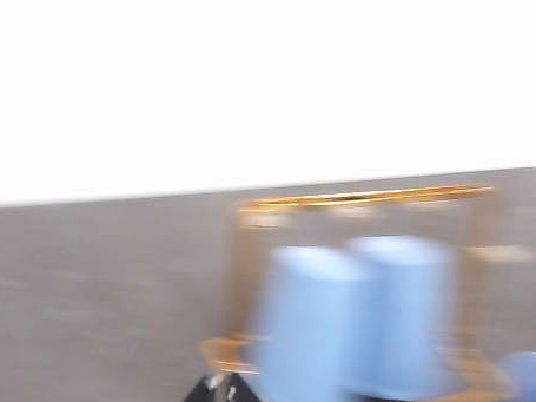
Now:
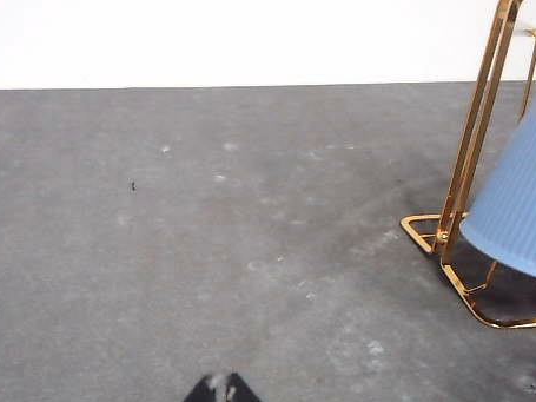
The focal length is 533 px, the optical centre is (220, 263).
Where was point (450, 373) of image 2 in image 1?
out of view
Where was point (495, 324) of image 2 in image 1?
out of view
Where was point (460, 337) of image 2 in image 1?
out of view
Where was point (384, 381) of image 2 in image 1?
out of view
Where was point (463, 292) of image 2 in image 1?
out of view
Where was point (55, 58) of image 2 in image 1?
out of view
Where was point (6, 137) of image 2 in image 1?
out of view
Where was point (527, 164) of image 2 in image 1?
[272, 337]
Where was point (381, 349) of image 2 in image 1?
out of view
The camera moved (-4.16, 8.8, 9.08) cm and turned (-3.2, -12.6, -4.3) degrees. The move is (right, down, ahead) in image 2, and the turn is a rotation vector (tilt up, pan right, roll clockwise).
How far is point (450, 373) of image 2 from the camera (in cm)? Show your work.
Match in image 1: out of view, so can't triangulate
Estimated depth ≈ 28.5 cm
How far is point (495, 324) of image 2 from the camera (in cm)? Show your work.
Match in image 1: out of view, so can't triangulate
Estimated depth ≈ 31.6 cm
